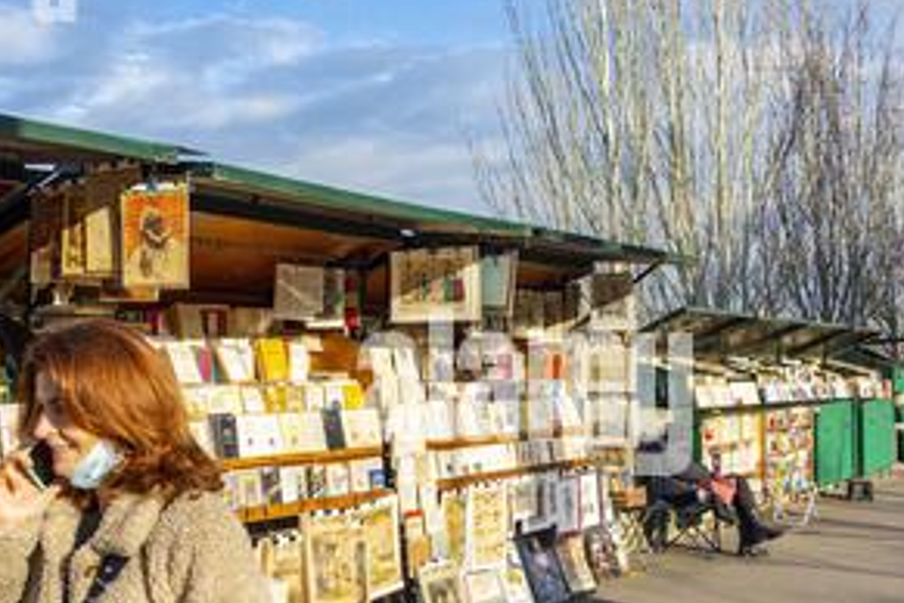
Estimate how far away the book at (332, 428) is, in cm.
700.4
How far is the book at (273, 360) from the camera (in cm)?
702.9
